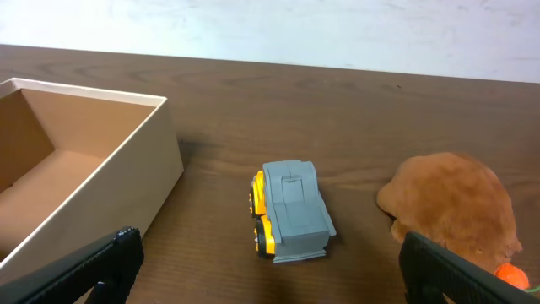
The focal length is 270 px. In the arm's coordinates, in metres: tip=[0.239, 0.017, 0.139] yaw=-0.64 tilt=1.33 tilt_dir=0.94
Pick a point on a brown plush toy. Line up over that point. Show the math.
Brown plush toy: at (445, 198)
Where the gripper would land: below the picture
Offset right in the picture ≈ 0.145 m
Offset up in the picture ≈ 0.102 m
Picture right, in the arm's axes = (cos(yaw), sin(yaw)) = (cos(-0.64), sin(-0.64)) = (0.802, -0.597)
Picture up, in the arm's axes = (-sin(yaw), cos(yaw)) = (0.597, 0.802)
Move = offset right · picture right + offset up · picture up = 0.145 · (0.802, -0.597) + 0.102 · (0.597, 0.802) = (0.177, -0.005) m
New position = tip + move = (0.239, 0.017) + (0.177, -0.005) = (0.416, 0.012) m
Distance to move = √(0.177² + (-0.005)²) = 0.177 m
Lined up before the move (within 0.02 m)? 0.177 ≥ 0.02, so no
